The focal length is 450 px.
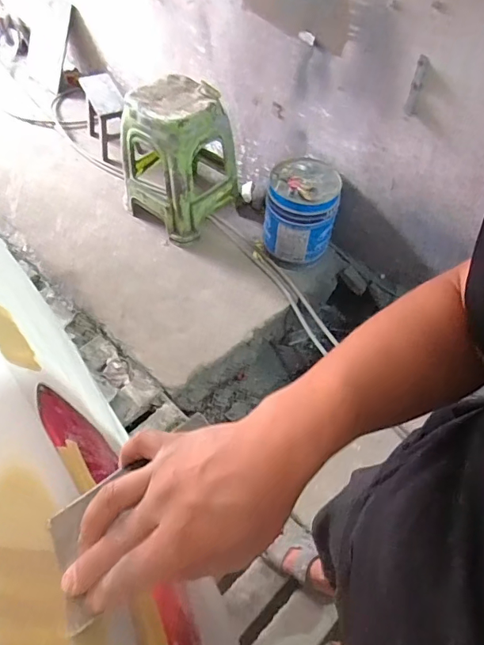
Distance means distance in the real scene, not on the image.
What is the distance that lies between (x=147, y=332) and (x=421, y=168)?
3.613ft

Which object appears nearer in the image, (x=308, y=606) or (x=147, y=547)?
(x=147, y=547)

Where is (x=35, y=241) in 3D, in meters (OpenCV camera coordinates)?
(-0.915, -0.360, 2.041)

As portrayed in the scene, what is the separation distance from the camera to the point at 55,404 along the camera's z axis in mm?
458

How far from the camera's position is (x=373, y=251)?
180.7cm

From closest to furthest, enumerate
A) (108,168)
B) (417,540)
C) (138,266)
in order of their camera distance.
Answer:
(417,540) < (138,266) < (108,168)

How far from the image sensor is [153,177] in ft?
7.02

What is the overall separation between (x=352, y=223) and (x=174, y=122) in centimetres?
77.5

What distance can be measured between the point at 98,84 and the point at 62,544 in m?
2.40

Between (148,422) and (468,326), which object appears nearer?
(468,326)

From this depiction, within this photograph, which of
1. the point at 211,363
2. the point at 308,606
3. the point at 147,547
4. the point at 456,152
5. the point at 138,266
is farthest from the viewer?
the point at 138,266

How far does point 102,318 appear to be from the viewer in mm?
1732

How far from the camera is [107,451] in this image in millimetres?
469

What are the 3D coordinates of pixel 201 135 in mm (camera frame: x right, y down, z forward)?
(-154, -717, 1730)

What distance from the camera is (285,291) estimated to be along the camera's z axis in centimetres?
181.0

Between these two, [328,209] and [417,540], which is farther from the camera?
[328,209]

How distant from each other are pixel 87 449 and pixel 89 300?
1401mm

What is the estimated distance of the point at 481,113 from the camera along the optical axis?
1.22m

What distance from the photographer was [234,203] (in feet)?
6.80

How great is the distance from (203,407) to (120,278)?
65.7 centimetres

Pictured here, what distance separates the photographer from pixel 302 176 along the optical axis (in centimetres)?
171.5

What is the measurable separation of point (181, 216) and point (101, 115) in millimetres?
842

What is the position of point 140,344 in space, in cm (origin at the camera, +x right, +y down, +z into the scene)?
(-36.2, 7.8, 164.6)
